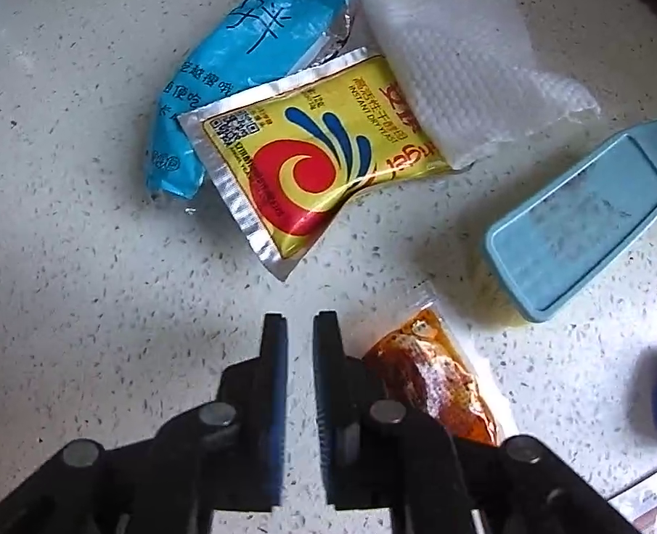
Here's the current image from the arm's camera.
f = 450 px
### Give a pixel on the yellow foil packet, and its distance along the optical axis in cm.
x=318, y=159, 15.2 centimetres

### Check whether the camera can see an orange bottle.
no

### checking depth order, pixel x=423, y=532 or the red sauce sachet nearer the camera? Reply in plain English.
Going with pixel x=423, y=532.

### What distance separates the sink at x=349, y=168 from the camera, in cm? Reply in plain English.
I can't tell, because I don't see any sink.

